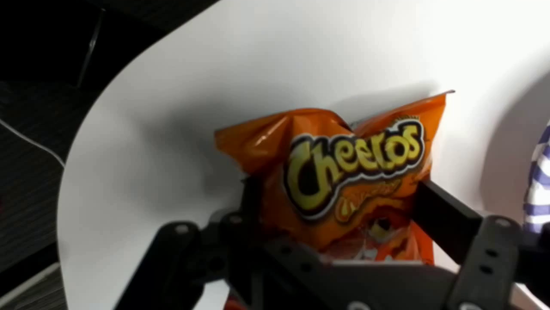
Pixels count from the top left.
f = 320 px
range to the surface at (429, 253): 165 mm
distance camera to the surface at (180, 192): 189 mm
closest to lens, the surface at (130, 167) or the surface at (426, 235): the surface at (426, 235)
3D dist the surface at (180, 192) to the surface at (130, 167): 33 mm
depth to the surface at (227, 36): 169 mm
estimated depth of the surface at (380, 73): 168 mm
